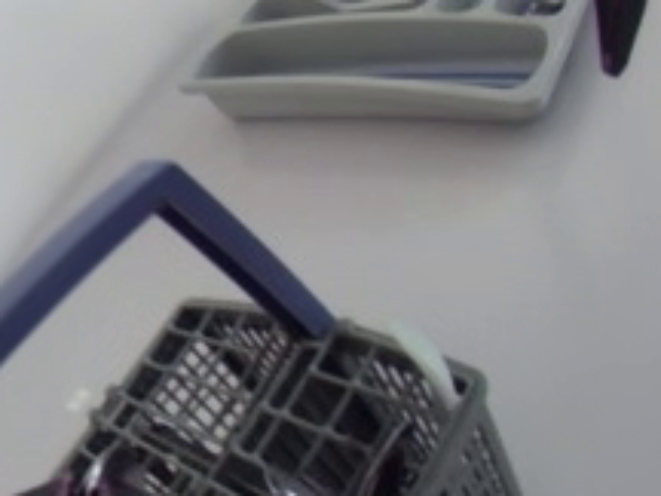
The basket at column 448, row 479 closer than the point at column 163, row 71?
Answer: Yes
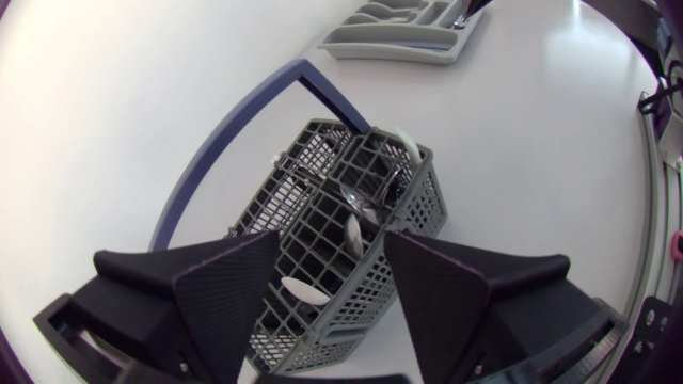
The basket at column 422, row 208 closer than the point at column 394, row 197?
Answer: No
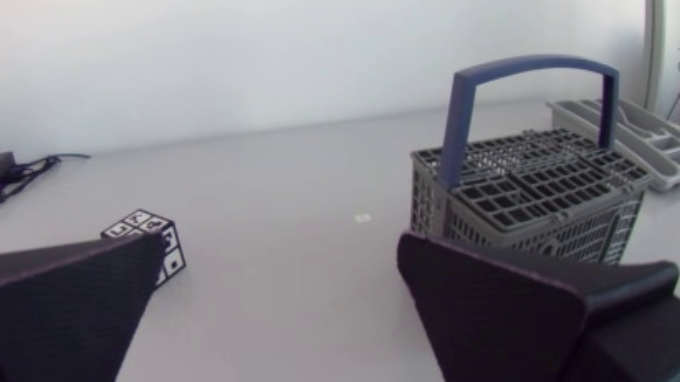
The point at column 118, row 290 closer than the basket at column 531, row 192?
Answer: Yes
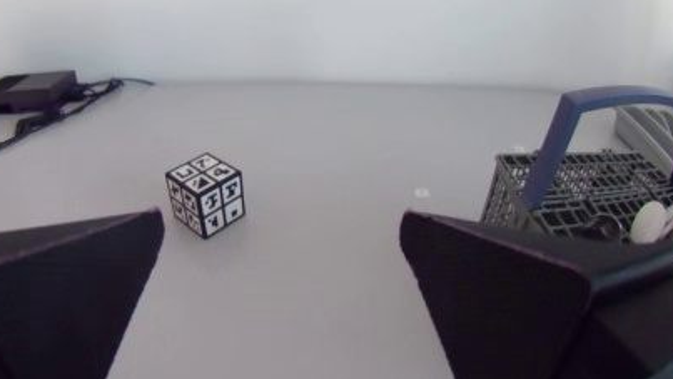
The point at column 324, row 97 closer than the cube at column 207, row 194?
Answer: No
